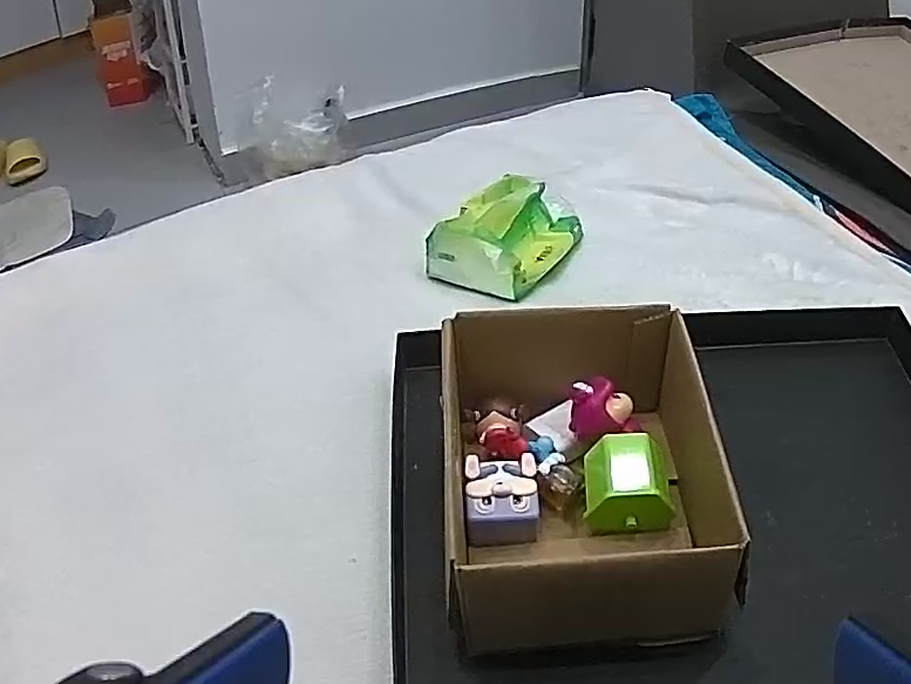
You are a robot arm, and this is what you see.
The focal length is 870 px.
Q1. With image rows numbered from the top starting at zero, is the row number of the green tissue pack larger than that of the cube toy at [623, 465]?
A1. no

Q2. From a fixed spot the same distance from both, which of the green tissue pack or the cube toy would need more zoom to fill the frame?
A2. the cube toy

